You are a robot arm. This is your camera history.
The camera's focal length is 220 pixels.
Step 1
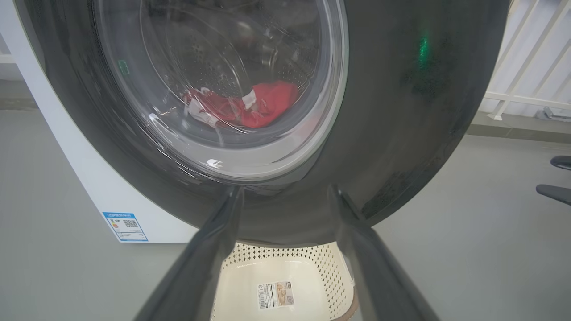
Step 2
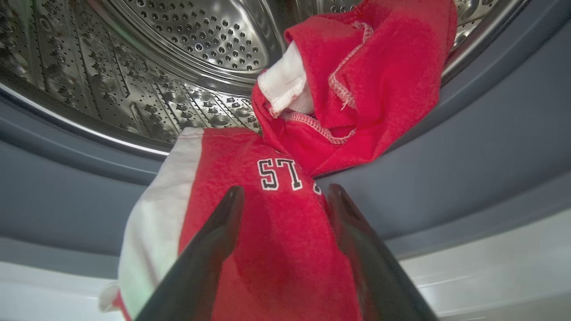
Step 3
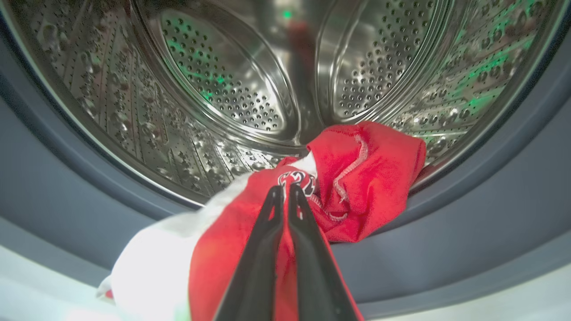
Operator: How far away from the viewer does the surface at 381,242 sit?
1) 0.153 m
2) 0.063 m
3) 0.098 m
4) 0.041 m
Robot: 1) 0.153 m
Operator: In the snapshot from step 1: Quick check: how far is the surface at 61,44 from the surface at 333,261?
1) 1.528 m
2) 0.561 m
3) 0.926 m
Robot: 2) 0.561 m
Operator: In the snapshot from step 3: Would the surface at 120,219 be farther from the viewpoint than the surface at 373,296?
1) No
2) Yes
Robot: 2) Yes
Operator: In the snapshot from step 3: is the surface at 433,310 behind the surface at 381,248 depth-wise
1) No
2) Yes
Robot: 1) No
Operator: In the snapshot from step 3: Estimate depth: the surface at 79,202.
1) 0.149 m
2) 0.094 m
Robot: 1) 0.149 m
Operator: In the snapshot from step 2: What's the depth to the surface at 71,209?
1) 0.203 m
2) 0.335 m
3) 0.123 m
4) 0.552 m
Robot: 3) 0.123 m
